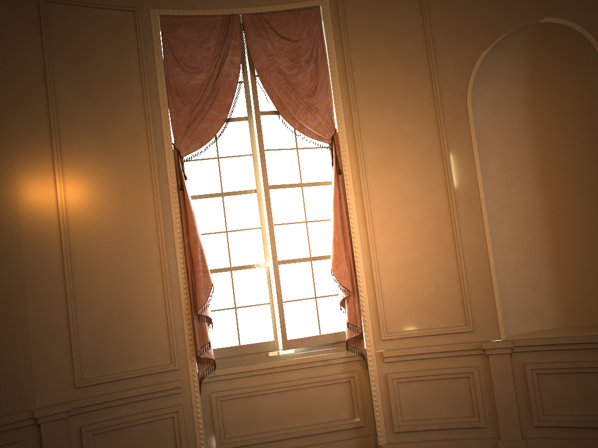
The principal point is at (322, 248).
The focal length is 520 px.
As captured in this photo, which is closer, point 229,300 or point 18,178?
point 18,178

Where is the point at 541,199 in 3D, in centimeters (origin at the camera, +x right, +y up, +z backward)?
(174, 38, -412)

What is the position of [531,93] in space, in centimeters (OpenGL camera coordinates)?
(167, 124, -415)

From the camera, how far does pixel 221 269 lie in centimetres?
423

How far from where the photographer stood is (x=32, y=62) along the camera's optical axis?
3654 mm

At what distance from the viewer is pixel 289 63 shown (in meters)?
4.22

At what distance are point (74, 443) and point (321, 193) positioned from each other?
259cm

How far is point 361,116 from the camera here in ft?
13.6

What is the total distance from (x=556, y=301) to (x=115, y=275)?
11.0 ft

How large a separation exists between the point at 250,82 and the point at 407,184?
1.53 meters

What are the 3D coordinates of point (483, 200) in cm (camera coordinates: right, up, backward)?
(120, 35, -388)

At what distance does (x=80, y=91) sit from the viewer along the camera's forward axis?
3791mm

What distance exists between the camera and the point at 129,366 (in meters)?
3.73

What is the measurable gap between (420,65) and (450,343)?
217cm

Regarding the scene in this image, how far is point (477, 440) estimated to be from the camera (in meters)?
3.85

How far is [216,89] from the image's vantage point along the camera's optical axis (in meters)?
4.11

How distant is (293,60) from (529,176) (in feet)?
6.93

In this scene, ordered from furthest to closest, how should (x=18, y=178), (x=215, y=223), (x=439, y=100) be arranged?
1. (x=215, y=223)
2. (x=439, y=100)
3. (x=18, y=178)

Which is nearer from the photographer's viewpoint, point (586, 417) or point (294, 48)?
point (586, 417)

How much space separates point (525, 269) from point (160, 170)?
295cm

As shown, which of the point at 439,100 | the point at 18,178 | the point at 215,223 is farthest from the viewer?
the point at 215,223

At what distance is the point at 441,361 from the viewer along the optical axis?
13.0ft

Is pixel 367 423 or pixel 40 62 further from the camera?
pixel 367 423
